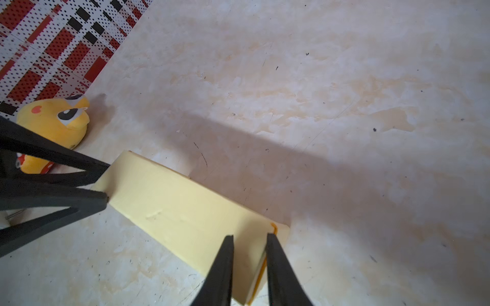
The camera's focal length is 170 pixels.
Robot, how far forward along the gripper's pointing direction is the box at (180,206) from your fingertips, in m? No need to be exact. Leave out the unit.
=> 0.03
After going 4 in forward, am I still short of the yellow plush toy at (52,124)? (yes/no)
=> yes
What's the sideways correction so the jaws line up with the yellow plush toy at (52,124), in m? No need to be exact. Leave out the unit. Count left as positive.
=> +0.33
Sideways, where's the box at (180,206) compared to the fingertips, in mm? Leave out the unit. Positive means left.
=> +47
